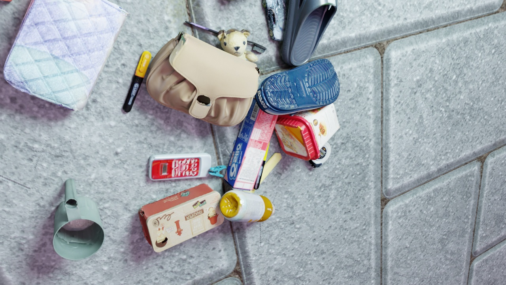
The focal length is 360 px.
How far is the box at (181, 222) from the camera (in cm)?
79.7
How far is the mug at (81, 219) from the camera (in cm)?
67.5
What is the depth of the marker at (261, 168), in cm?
87.3
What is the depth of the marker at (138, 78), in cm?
69.2
